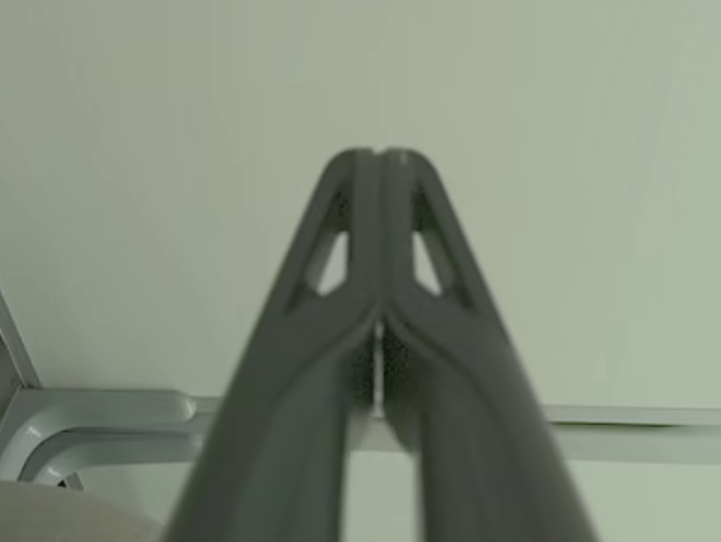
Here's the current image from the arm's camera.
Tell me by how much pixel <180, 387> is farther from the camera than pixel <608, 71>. 305 mm
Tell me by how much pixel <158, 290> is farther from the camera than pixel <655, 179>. 145 mm
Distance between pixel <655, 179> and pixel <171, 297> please 431 mm
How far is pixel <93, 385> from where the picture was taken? 933 mm
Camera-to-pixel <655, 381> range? 852 mm
